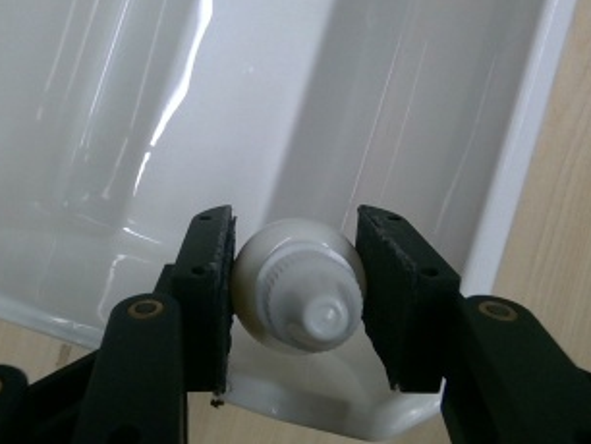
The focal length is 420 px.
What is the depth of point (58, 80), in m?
0.234
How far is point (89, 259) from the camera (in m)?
0.230
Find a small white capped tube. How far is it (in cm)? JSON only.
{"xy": [298, 294], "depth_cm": 8.1}
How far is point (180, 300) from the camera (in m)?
0.076
